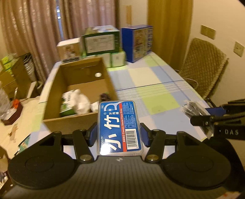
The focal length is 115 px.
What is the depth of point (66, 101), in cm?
41.9
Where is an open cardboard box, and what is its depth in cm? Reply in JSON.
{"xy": [70, 122], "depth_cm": 26.3}
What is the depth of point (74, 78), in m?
0.54
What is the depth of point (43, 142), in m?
0.07
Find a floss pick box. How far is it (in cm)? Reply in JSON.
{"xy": [120, 128], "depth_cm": 13.4}
